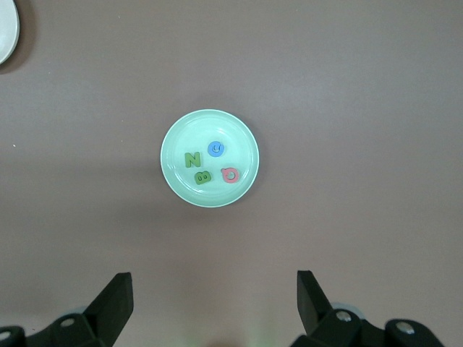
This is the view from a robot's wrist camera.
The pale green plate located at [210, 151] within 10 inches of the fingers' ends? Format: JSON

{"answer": false}

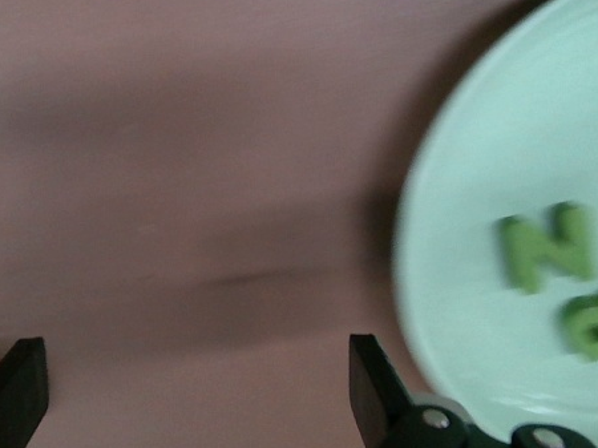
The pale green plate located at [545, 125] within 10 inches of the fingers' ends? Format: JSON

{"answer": true}

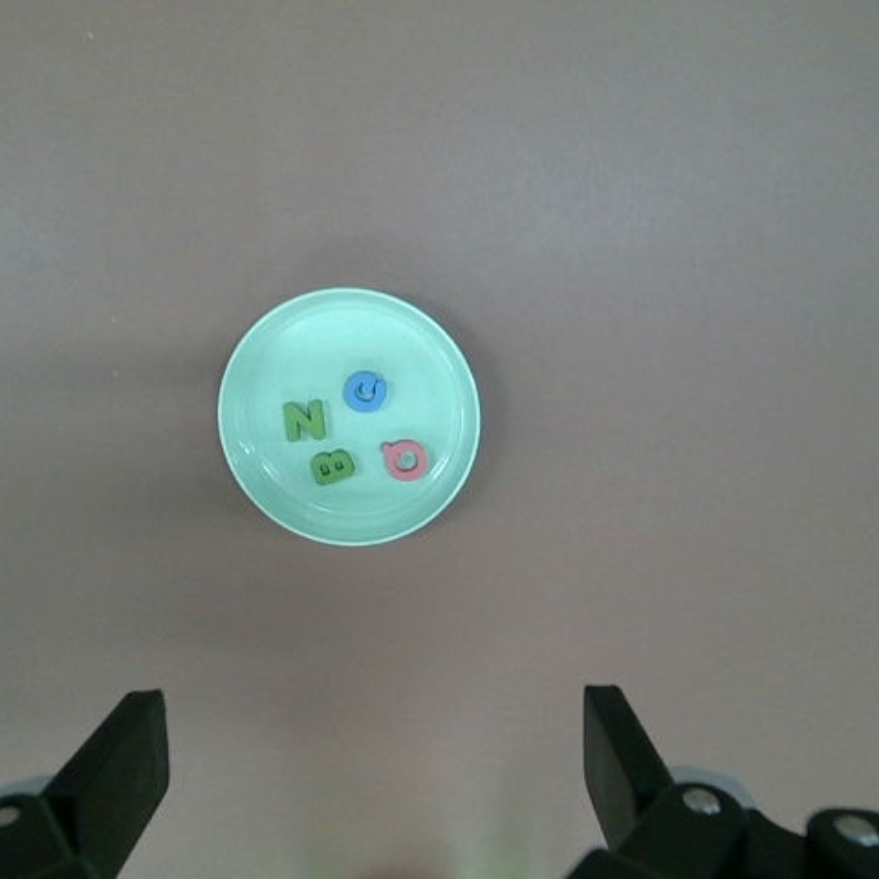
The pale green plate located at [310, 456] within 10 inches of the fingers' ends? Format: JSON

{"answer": false}

